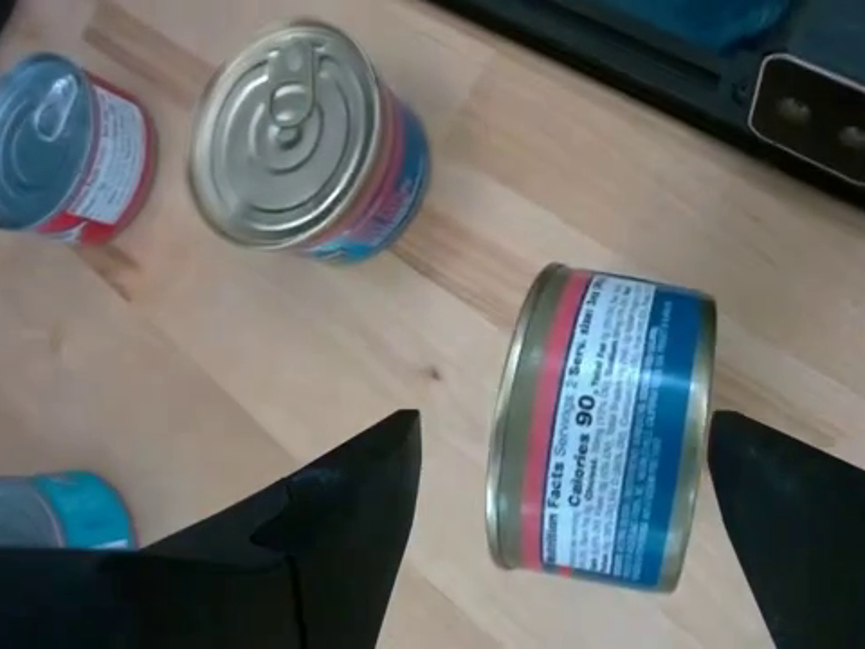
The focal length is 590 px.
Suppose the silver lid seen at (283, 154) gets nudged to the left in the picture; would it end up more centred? no
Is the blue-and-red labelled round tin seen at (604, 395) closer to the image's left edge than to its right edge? no
